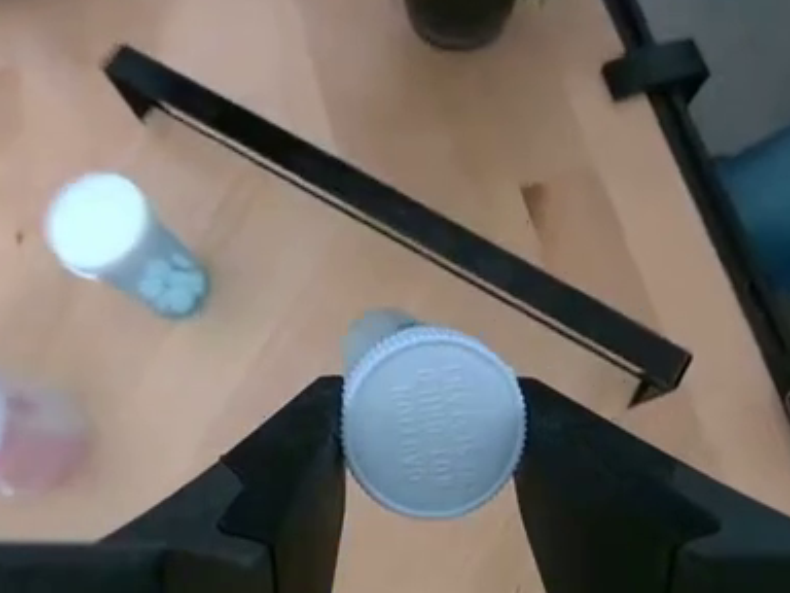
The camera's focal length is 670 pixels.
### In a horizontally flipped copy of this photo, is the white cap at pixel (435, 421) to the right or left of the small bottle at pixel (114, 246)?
left

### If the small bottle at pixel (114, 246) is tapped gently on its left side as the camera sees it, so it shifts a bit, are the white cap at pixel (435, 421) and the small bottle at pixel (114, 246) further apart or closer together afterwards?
closer together

